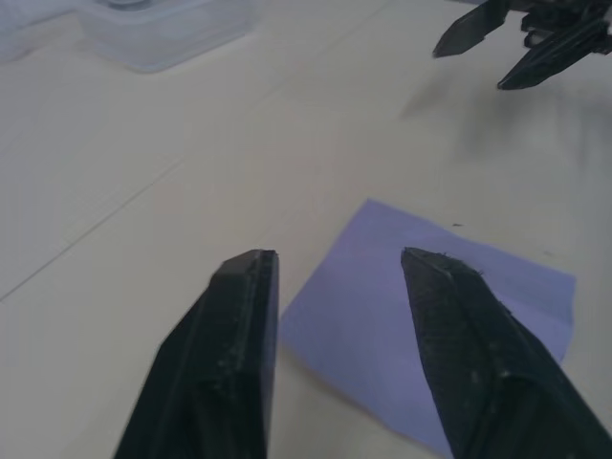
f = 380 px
[request] For this image, determine the depth of the spot at pixel column 328, row 52.
A) 0.459 meters
B) 0.920 meters
[reply] A
[request] For this image, determine the depth of the spot at pixel column 438, row 90.
A) 0.762 meters
B) 1.525 meters
C) 0.381 meters
[reply] C
[request] For this image, determine the depth of the spot at pixel column 137, row 58.
A) 0.183 meters
B) 0.398 meters
[reply] B
[request] For this image, determine the depth of the spot at pixel column 243, row 35.
A) 0.487 meters
B) 0.909 meters
[reply] A
